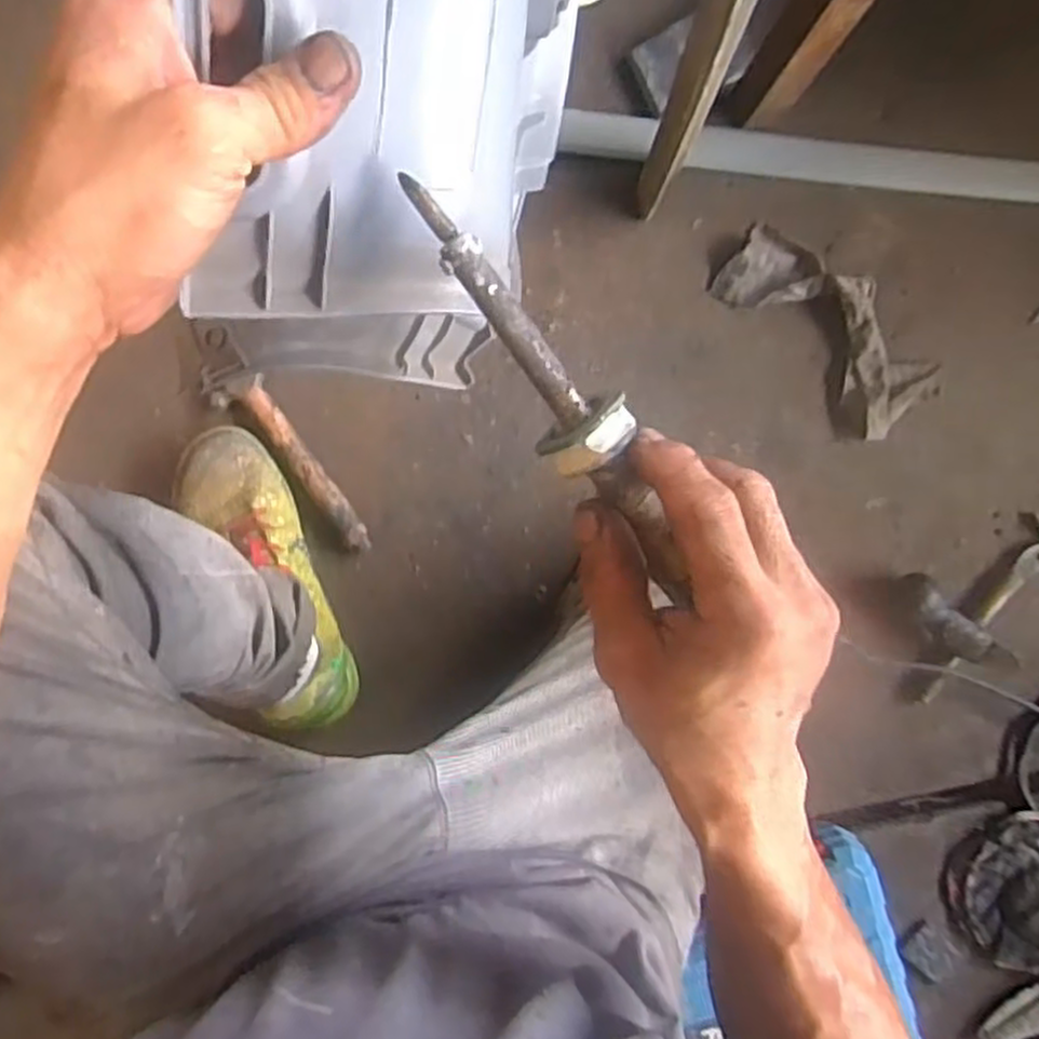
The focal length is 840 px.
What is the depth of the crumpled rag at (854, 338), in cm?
77.2
